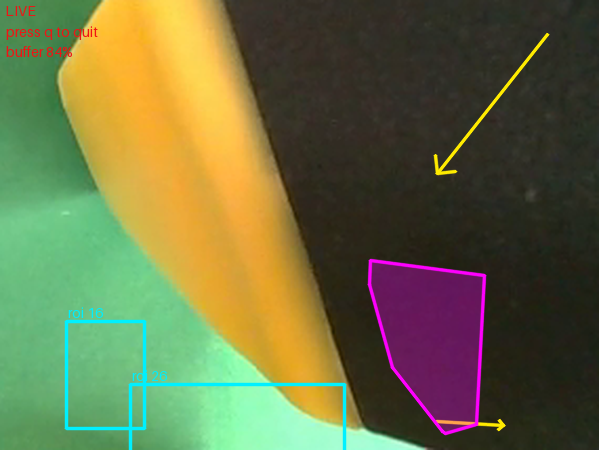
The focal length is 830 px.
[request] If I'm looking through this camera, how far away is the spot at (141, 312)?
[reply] approx. 8.6 centimetres
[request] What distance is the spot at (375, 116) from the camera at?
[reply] approx. 4.5 centimetres
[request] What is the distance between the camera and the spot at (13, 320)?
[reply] approx. 7.9 centimetres
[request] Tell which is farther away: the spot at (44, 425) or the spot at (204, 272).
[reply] the spot at (44, 425)
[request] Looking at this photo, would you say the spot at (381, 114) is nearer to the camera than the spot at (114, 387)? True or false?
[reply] true
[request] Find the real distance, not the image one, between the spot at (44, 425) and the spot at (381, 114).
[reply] approx. 5.5 centimetres
